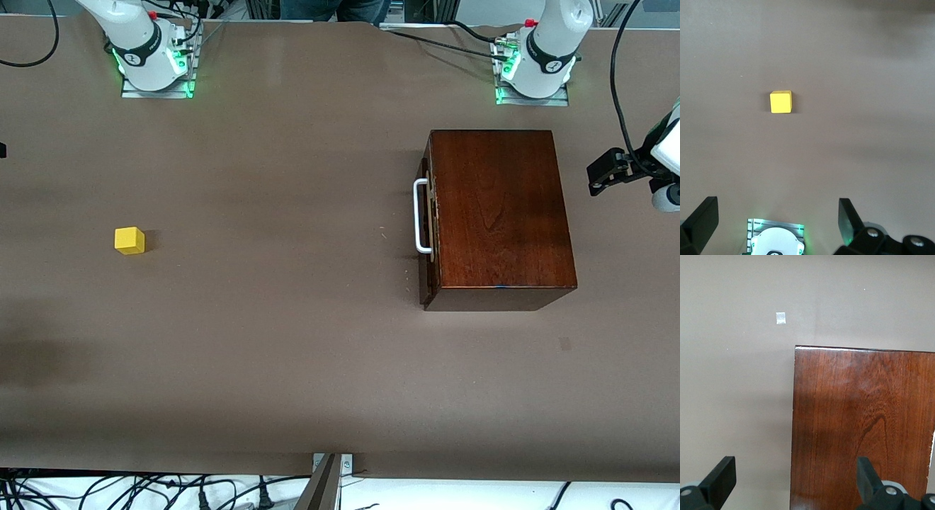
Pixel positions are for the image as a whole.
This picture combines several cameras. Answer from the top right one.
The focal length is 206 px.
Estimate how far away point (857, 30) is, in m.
0.49
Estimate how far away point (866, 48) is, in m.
0.50
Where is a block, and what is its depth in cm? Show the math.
Location: (780, 101)
Edges: (780, 90), (781, 113)
Span in the image = √((781 - 780)² + (113 - 90)²) = 23 px
Actual span ≈ 5.8 cm
Distance = focal length × actual span / span in the image = 206 × 5.8 / 23 = 51.9 cm
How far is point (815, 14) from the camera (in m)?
0.49
